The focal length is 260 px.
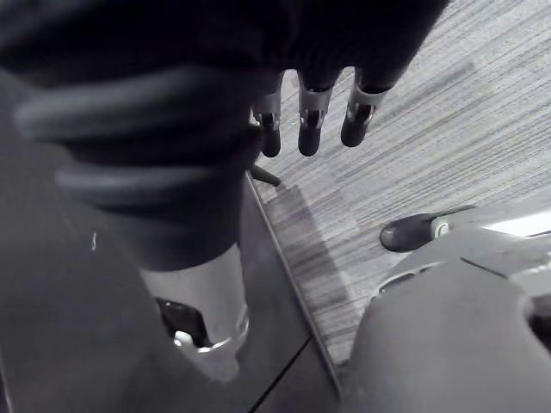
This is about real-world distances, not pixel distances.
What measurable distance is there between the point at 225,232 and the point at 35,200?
193 millimetres

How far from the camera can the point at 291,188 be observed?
710mm

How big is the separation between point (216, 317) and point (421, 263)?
0.550ft

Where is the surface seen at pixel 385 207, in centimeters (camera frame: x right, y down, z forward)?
(27.0, -1.9, 59.4)

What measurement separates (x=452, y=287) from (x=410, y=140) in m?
0.557

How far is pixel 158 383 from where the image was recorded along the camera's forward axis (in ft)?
0.619

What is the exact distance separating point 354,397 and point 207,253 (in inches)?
2.21

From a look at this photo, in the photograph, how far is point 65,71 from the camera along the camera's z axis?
40mm

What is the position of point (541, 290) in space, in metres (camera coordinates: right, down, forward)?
(0.108, 0.029, 0.099)

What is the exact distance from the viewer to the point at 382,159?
604 mm

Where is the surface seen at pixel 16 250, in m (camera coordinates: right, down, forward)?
(-0.155, 0.022, 0.159)

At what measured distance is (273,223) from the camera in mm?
730

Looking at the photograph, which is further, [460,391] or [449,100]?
[449,100]

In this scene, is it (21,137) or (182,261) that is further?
(21,137)

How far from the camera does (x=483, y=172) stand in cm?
51.5

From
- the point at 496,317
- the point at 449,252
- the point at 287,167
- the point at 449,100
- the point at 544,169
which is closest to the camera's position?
the point at 496,317

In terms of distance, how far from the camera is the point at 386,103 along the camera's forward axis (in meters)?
0.609

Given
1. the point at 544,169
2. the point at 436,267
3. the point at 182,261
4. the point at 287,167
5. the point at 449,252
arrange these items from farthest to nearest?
the point at 287,167
the point at 544,169
the point at 449,252
the point at 436,267
the point at 182,261

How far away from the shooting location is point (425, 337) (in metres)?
0.088

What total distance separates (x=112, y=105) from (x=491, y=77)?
0.730 metres

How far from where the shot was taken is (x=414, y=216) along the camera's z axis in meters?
0.556

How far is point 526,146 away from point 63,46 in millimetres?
701

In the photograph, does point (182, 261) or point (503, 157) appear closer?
point (182, 261)
